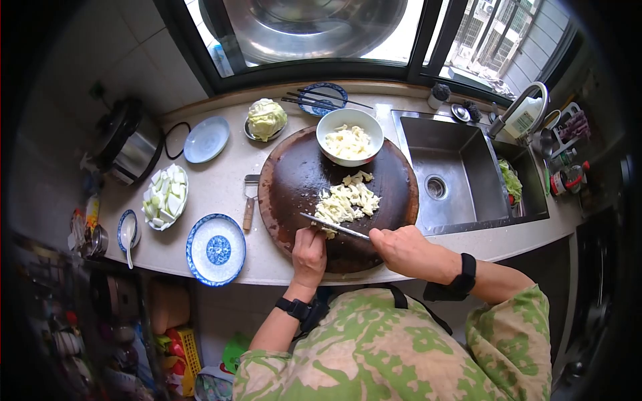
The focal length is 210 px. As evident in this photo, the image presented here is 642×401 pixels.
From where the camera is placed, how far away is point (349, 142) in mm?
466

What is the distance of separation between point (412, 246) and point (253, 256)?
371 millimetres

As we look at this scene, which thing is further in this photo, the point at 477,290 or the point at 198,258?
the point at 198,258

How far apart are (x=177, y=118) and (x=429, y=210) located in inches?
40.37

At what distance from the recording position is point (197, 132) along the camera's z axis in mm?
570

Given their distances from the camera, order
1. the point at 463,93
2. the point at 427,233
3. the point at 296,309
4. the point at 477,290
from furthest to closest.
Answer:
the point at 463,93 → the point at 427,233 → the point at 296,309 → the point at 477,290

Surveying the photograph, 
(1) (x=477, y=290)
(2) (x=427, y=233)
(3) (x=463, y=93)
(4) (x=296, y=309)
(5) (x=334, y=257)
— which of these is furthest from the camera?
(3) (x=463, y=93)

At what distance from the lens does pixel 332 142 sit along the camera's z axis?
47.7cm

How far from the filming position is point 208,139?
1.913 feet

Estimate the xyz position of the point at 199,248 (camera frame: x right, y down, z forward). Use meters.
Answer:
(-0.325, 0.110, 0.477)

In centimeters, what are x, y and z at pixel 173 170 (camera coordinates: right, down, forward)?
(-42.5, -10.6, 47.7)

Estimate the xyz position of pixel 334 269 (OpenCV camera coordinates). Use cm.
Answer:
(3.0, 13.4, 42.7)

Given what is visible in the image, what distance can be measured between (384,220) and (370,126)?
234 mm

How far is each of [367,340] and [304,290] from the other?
0.171 meters

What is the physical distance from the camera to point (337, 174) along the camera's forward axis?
0.480 metres

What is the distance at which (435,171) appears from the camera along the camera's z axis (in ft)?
2.387

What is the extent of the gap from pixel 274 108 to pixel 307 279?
1.405ft

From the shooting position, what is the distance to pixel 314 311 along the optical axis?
387mm

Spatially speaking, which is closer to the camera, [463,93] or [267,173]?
[267,173]

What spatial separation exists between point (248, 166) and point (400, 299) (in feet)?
1.688

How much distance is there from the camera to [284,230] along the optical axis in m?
0.452

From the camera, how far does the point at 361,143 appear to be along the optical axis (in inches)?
18.39

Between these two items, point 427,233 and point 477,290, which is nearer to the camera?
point 477,290
